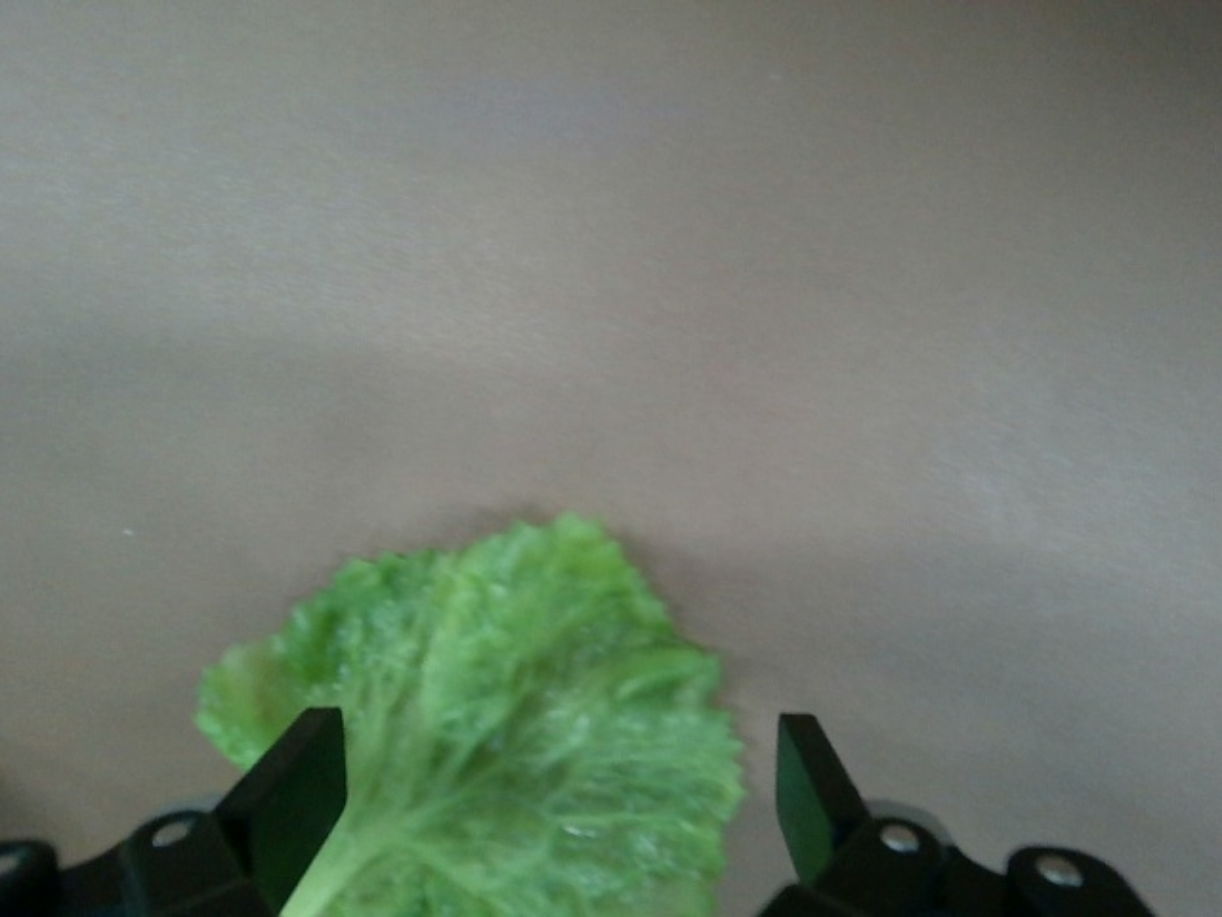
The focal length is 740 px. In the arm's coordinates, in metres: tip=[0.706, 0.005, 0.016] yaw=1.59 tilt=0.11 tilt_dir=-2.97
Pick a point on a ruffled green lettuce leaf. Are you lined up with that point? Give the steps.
Ruffled green lettuce leaf: at (506, 707)
Going straight down, the gripper lands at: (569, 718)
Offset right in the image ≈ -0.014 m
Offset up in the image ≈ 0.003 m
Image right, in the arm's axes = (cos(yaw), sin(yaw)) = (cos(1.59), sin(1.59)) = (-0.019, 1.000)
Image up, in the arm's axes = (-sin(yaw), cos(yaw)) = (-1.000, -0.019)
Move = offset right × image right + offset up × image up = -0.014 × (-0.019, 1.000) + 0.003 × (-1.000, -0.019) = (-0.003, -0.014) m
Target = tip + move = (0.706, 0.005) + (-0.003, -0.014) = (0.703, -0.009) m
Distance to move = √((-0.003)² + (-0.014)²) = 0.014 m
Lined up (within 0.02 m)? 0.014 < 0.02, so yes
